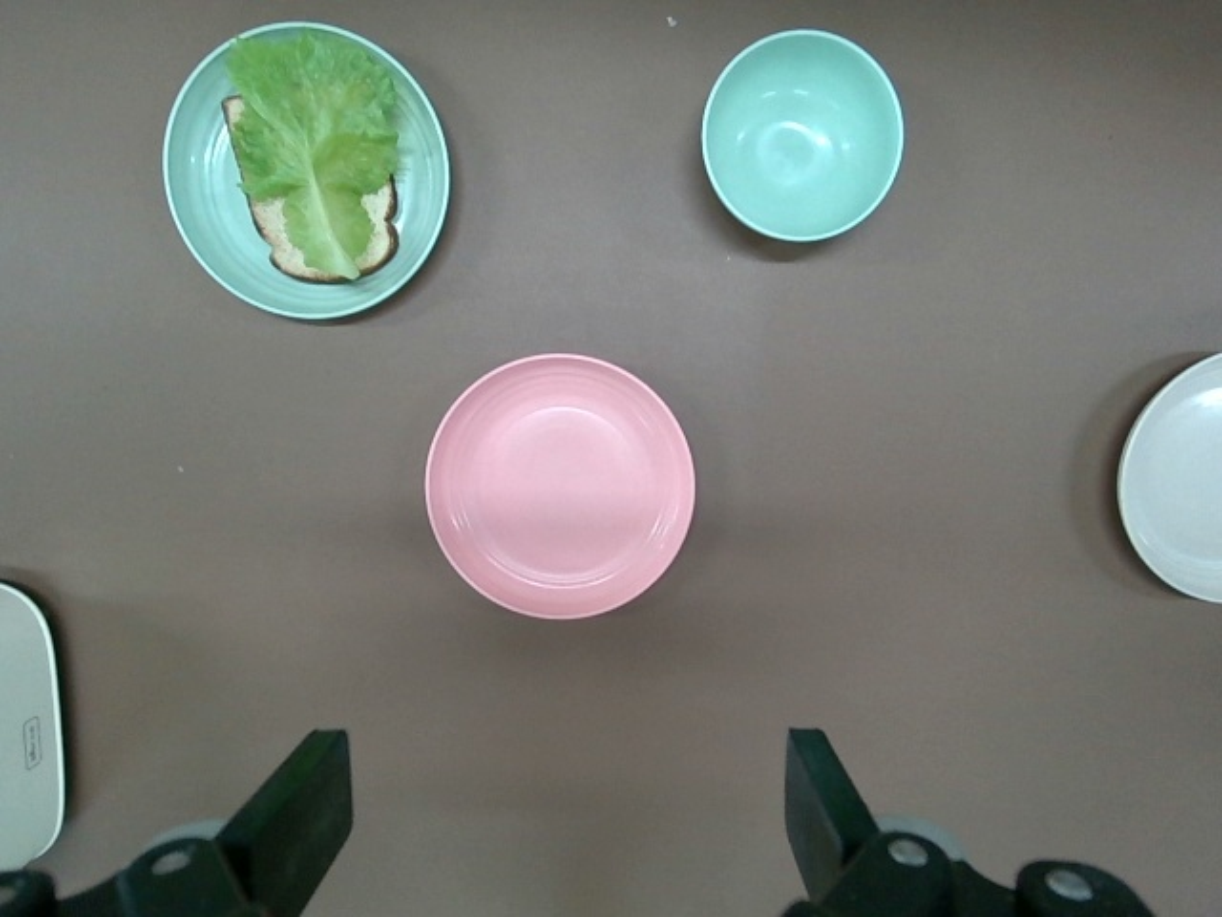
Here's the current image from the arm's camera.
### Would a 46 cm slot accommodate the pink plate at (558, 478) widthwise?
yes

